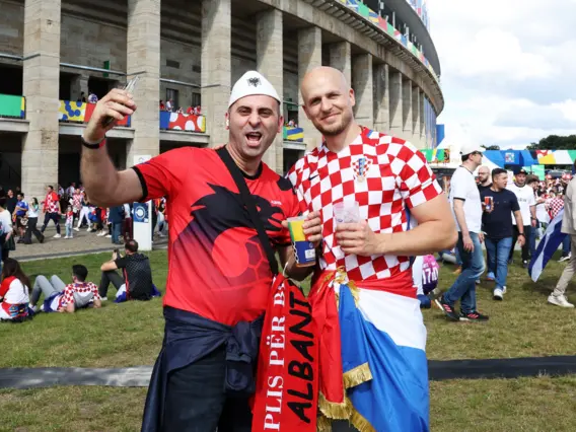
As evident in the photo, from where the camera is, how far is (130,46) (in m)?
24.9

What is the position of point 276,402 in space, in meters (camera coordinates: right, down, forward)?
(-0.05, 0.80, 2.19)

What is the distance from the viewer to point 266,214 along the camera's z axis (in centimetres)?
249

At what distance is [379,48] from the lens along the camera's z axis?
41.8 m

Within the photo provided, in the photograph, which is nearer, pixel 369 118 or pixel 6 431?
pixel 6 431

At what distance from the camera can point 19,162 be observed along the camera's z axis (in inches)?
1057

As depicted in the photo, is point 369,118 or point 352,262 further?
point 369,118

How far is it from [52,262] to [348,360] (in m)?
13.3

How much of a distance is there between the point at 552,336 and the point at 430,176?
5.37m

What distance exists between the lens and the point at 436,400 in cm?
467

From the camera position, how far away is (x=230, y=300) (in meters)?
2.30

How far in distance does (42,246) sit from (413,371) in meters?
17.3

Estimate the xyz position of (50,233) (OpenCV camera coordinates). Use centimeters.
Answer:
(-984, 73, 2094)

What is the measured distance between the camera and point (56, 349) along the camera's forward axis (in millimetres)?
6492

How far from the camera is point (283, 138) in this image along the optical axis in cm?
3269

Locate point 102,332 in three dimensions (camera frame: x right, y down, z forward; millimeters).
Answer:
(-2690, 1688, 7368)

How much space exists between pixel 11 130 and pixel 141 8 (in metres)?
8.53

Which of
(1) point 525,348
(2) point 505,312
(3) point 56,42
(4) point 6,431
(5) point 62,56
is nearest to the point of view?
(4) point 6,431

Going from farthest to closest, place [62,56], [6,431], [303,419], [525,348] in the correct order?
[62,56] > [525,348] > [6,431] > [303,419]

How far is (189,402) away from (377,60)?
143ft

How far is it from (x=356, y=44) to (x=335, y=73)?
37.6m

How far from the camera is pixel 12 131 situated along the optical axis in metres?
21.3
